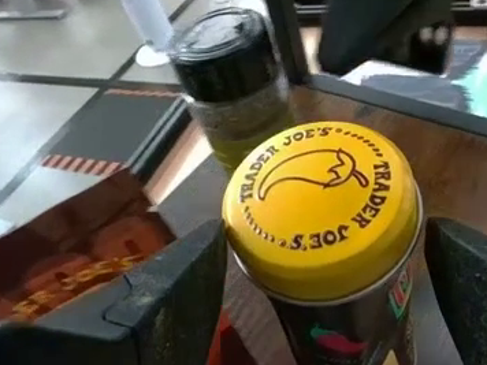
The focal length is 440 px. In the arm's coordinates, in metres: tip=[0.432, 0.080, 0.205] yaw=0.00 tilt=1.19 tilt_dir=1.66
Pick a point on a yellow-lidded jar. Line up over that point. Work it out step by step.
Yellow-lidded jar: at (324, 215)
Spot straight below the gripper: (329, 238)
Offset right in the image ≈ 0.001 m
Offset up in the image ≈ -0.004 m
Image right, in the arm's axes = (cos(yaw), sin(yaw)) = (cos(0.00), sin(0.00)) = (1.000, 0.000)
Image up, in the arm's axes = (-sin(yaw), cos(yaw)) = (0.000, 1.000)
Move = offset right × image right + offset up × image up = 0.001 × (1.000, 0.000) + (-0.004) × (0.000, 1.000) = (0.001, -0.004) m
Goal = tip + move = (0.432, 0.080) + (0.001, -0.004) = (0.433, 0.076) m
Length of the move = √(0.001² + (-0.004)²) = 0.004 m
Already lined up (within 0.02 m)? 0.004 < 0.02, so yes
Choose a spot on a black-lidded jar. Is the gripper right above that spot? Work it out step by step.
Black-lidded jar: at (229, 66)
Spot straight below the gripper: (329, 238)
Offset right in the image ≈ -0.034 m
Offset up in the image ≈ 0.090 m
Image right, in the arm's axes = (cos(yaw), sin(yaw)) = (cos(0.00), sin(0.00)) = (1.000, 0.000)
Image up, in the arm's axes = (-sin(yaw), cos(yaw)) = (0.000, 1.000)
Move = offset right × image right + offset up × image up = -0.034 × (1.000, 0.000) + 0.090 × (0.000, 1.000) = (-0.034, 0.090) m
Goal = tip + move = (0.432, 0.080) + (-0.034, 0.090) = (0.398, 0.170) m
Length of the move = √((-0.034)² + 0.090²) = 0.096 m
Lined up (within 0.02 m)? 0.096 ≥ 0.02, so no
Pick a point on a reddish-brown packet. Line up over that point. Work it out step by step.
Reddish-brown packet: at (54, 259)
Spot straight below the gripper: (329, 238)
Offset right in the image ≈ -0.069 m
Offset up in the image ≈ -0.002 m
Image right, in the arm's axes = (cos(yaw), sin(yaw)) = (cos(0.00), sin(0.00)) = (1.000, 0.000)
Image up, in the arm's axes = (-sin(yaw), cos(yaw)) = (0.000, 1.000)
Move = offset right × image right + offset up × image up = -0.069 × (1.000, 0.000) + (-0.002) × (0.000, 1.000) = (-0.069, -0.002) m
Goal = tip + move = (0.432, 0.080) + (-0.069, -0.002) = (0.363, 0.078) m
Length of the move = √((-0.069)² + (-0.002)²) = 0.069 m
Already lined up (within 0.02 m)? 0.069 ≥ 0.02, so no
